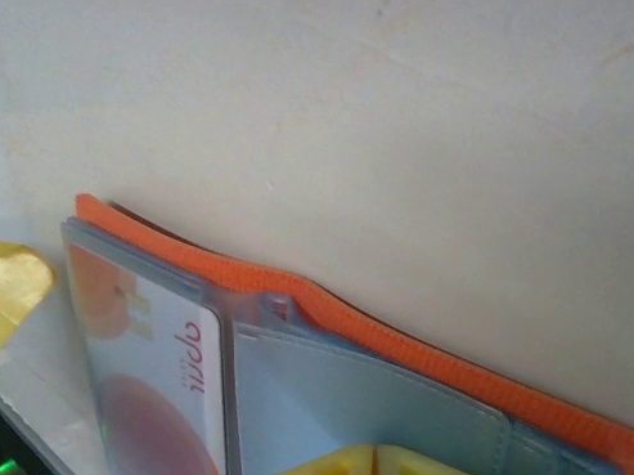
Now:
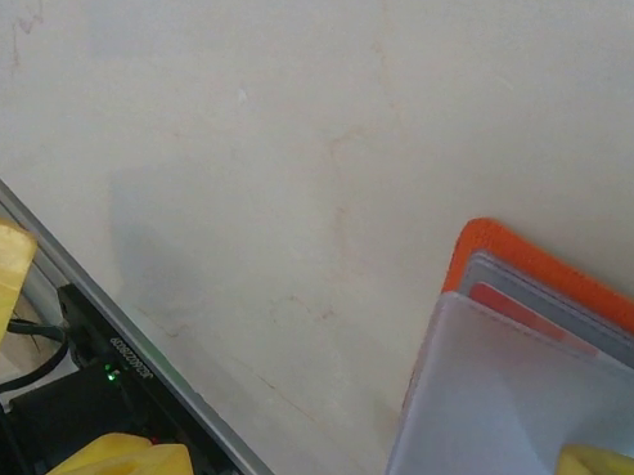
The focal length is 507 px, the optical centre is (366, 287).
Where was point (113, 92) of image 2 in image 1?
out of view
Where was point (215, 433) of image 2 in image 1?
[30, 441]
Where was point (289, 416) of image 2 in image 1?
[58, 403]
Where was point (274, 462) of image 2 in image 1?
[64, 454]
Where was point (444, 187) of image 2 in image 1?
[61, 176]
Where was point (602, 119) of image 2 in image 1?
[100, 111]
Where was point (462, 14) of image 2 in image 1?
[29, 48]
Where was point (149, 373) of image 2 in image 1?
out of view
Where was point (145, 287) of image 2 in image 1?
out of view
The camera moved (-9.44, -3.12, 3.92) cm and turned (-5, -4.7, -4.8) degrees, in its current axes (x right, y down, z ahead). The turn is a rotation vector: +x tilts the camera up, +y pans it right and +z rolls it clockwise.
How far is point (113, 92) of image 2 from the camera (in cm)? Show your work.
Match in image 1: out of view, so can't triangulate
Depth by eye: about 21.4 cm
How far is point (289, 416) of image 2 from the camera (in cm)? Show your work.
Match in image 1: (58, 403)
Lens distortion: small
With the camera's turn undone = (58, 403) rotated by (5, 4.7, 4.8) degrees = (110, 330)
Shift in x = 110 - 289 = -179 px
Pixels from centre = 110 - 366 = -256 px
Depth = (focal length * move right - pixels from centre * move ahead) / shift = (507 * (-9.44) - (-256) * 3.92) / (-179) = (-4786.08 - (-1003.52)) / (-179) = -3782.56 / (-179) = 21.1 cm
